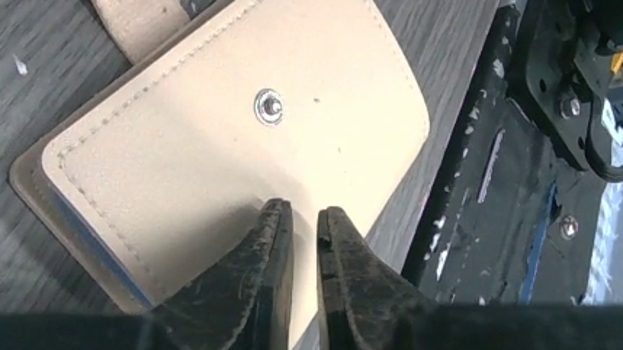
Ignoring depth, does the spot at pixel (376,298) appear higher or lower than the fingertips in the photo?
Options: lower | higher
lower
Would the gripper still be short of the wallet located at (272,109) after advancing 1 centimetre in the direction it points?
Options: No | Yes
Yes
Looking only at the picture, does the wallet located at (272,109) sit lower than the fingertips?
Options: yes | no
no
